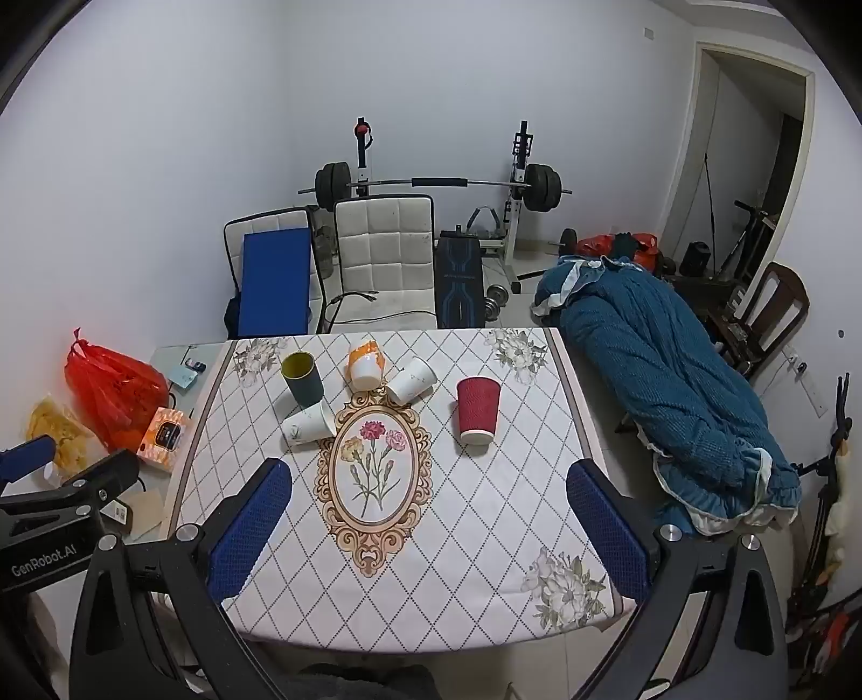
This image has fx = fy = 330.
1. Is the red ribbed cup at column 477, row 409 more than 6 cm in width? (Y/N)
Y
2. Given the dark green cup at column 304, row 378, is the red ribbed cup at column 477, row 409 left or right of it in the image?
Right
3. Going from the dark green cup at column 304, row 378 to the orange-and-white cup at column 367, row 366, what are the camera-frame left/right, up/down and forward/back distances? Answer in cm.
11.1 cm to the right, 2.1 cm up and 6.7 cm forward
